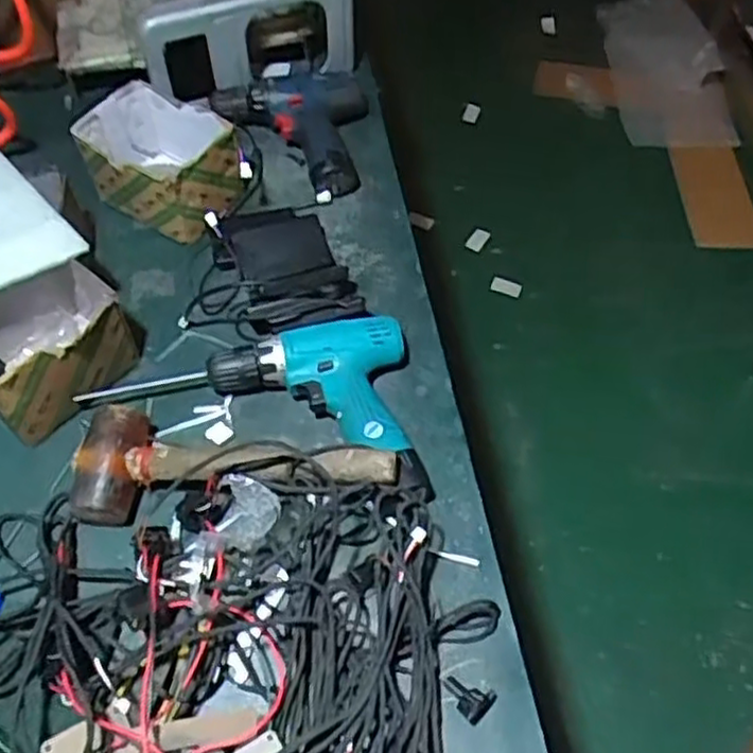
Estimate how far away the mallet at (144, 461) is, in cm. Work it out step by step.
Edge pixels: (72, 465), (398, 465)
True span ≈ 28.0 cm
Span in pixels = 398 − 72 = 326 px
Focal length ≈ 760 px
Distance from the camera = focal length × true span / span in pixels = 760 × 28.0 / 326 = 65.3 cm
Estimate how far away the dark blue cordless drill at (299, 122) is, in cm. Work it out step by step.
Edge pixels: (210, 105), (369, 105)
True span ≈ 18.4 cm
Span in pixels = 369 − 210 = 159 px
Distance from the camera = focal length × true span / span in pixels = 760 × 18.4 / 159 = 87.9 cm
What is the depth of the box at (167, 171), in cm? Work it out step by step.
Edge pixels: (79, 117), (238, 201)
True span ≈ 19.4 cm
Span in pixels = √((238 − 79)² + (201 − 117)²) = 180 px
Distance from the camera = focal length × true span / span in pixels = 760 × 19.4 / 180 = 81.9 cm
